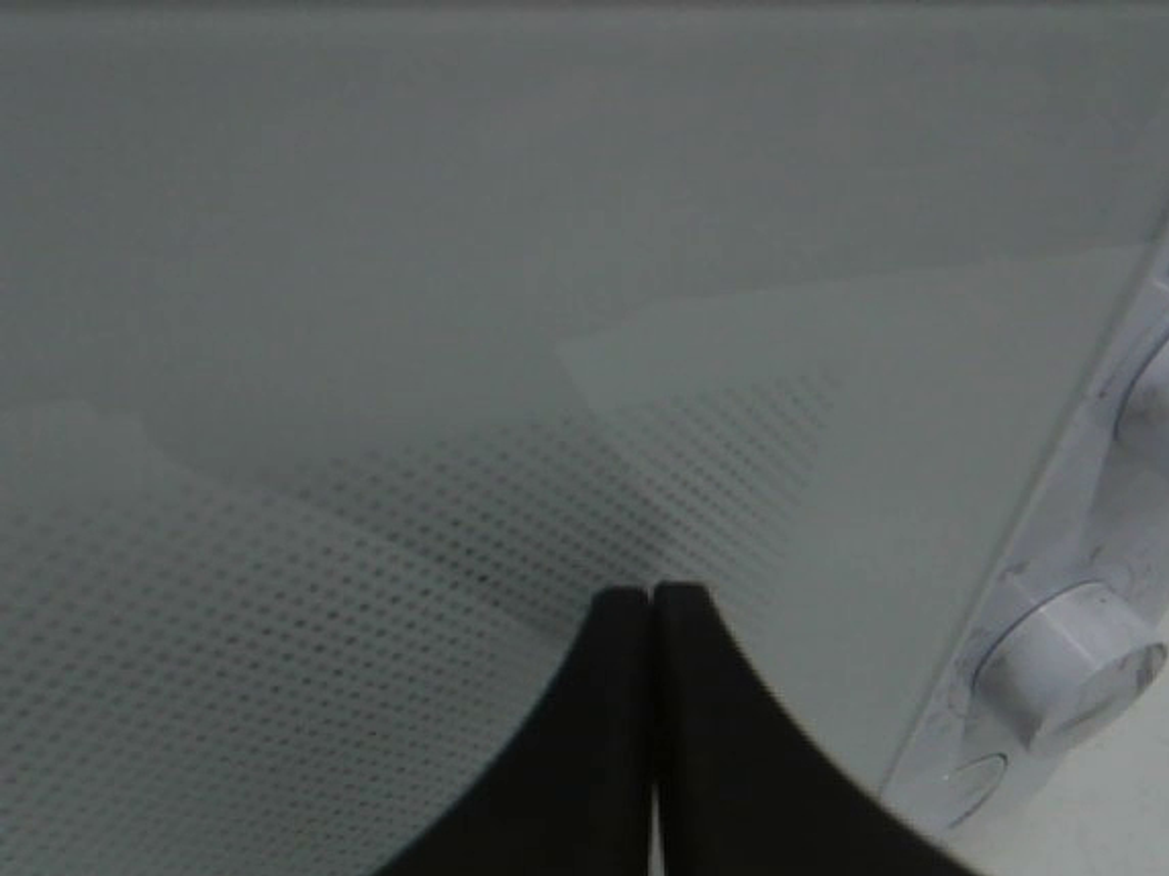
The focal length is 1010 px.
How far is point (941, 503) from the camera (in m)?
0.16
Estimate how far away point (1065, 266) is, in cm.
14.0
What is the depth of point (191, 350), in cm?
8.6
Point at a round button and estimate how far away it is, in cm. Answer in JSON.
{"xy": [1078, 658], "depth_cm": 20.1}
